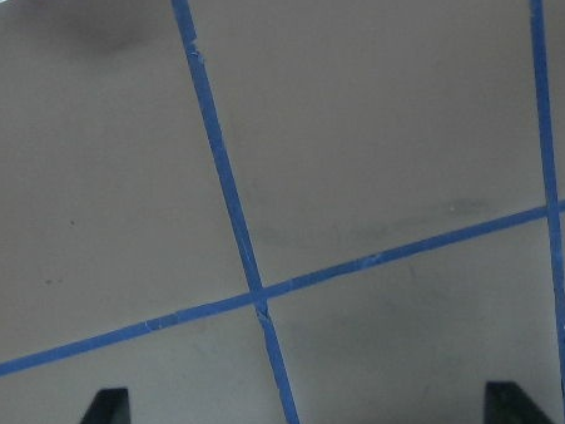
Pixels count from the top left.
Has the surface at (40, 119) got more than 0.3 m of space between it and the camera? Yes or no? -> yes
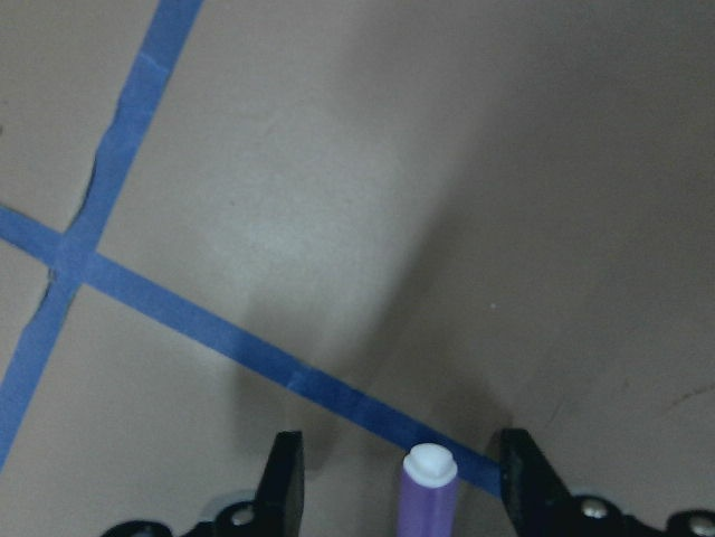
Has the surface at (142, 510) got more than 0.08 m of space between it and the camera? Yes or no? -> yes
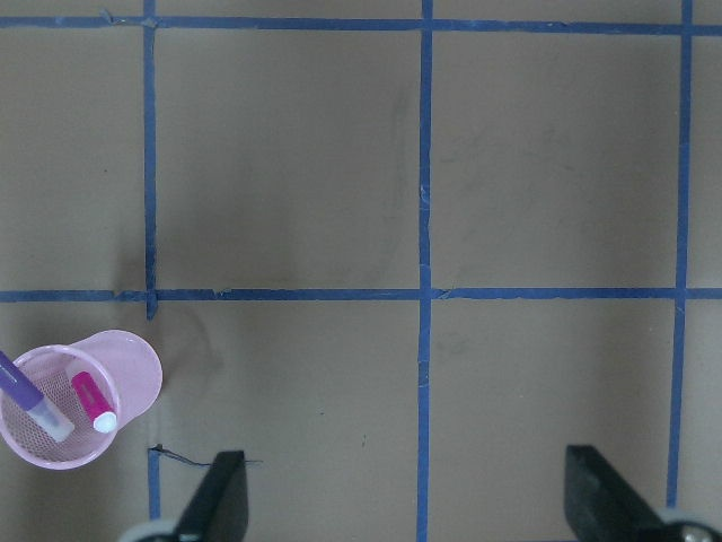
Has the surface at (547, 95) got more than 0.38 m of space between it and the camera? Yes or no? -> yes
